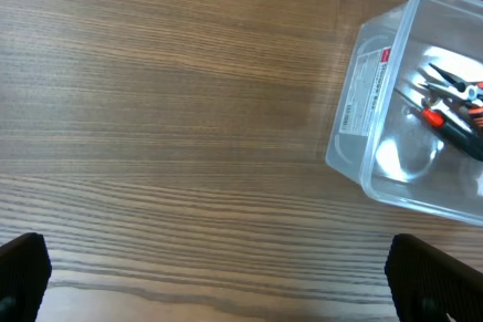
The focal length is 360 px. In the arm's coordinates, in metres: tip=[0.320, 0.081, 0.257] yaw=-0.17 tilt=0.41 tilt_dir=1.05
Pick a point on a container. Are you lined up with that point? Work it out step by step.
Container: pixel (449, 30)
Spot straight below the gripper: (179, 138)
Offset right in the picture ≈ 0.283 m
Offset up in the picture ≈ 0.114 m
Picture right, in the arm's axes = (cos(yaw), sin(yaw)) = (cos(-0.17), sin(-0.17)) = (0.986, -0.169)
Picture up, in the arm's axes = (-sin(yaw), cos(yaw)) = (0.169, 0.986)
Move = offset right × picture right + offset up × picture up = 0.283 × (0.986, -0.169) + 0.114 × (0.169, 0.986) = (0.298, 0.065) m
New position = tip + move = (0.320, 0.081) + (0.298, 0.065) = (0.618, 0.146) m
Distance to move = √(0.298² + 0.065²) = 0.305 m
Lined up (within 0.02 m)? 0.305 ≥ 0.02, so no
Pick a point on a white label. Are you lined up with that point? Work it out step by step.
White label: pixel (370, 62)
Spot straight below the gripper: (179, 138)
Offset right in the picture ≈ 0.174 m
Offset up in the picture ≈ 0.074 m
Picture right, in the arm's axes = (cos(yaw), sin(yaw)) = (cos(-0.17), sin(-0.17)) = (0.986, -0.169)
Picture up, in the arm's axes = (-sin(yaw), cos(yaw)) = (0.169, 0.986)
Move = offset right × picture right + offset up × picture up = 0.174 × (0.986, -0.169) + 0.074 × (0.169, 0.986) = (0.184, 0.044) m
New position = tip + move = (0.320, 0.081) + (0.184, 0.044) = (0.504, 0.125) m
Distance to move = √(0.184² + 0.044²) = 0.189 m
Lined up (within 0.02 m)? 0.189 ≥ 0.02, so no
